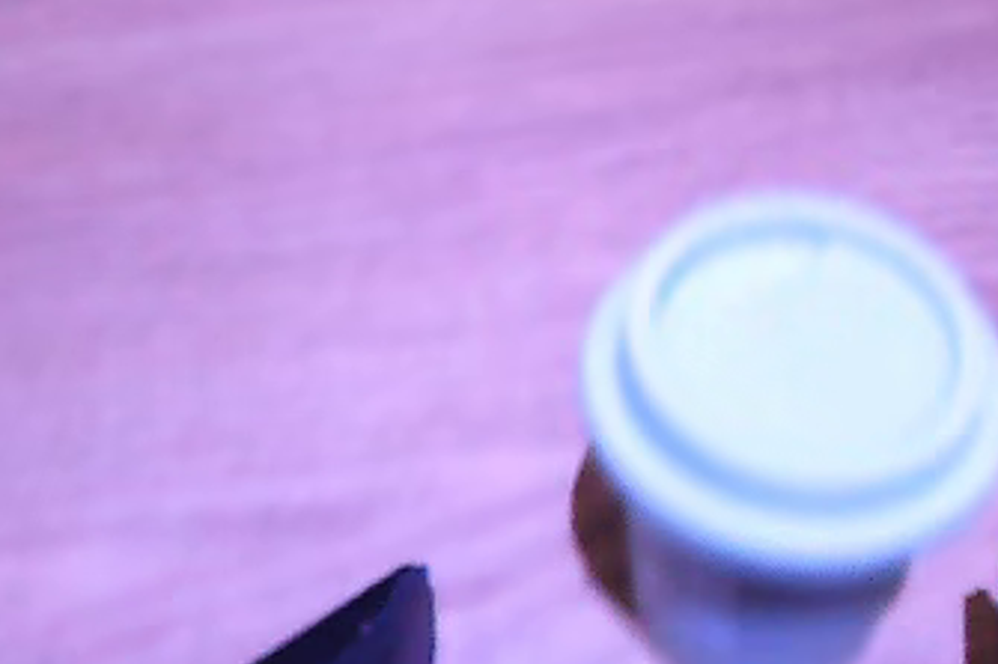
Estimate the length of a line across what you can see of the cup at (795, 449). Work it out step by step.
Physical span ≈ 3.4 cm
Endpoints: (608, 292), (916, 551)
Span in the image = √((916 - 608)² + (551 - 292)²) = 402 px
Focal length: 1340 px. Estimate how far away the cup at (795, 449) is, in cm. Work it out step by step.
Distance from the camera = focal length · physical span / span in the image = 1340 · 3.4 / 402 = 11.3 cm
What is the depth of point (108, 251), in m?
0.17
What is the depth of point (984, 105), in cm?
20.2
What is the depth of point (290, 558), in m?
0.14
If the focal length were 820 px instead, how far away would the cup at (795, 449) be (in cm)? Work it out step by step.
Distance from the camera = focal length · physical span / span in the image = 820 · 3.4 / 402 = 6.9 cm
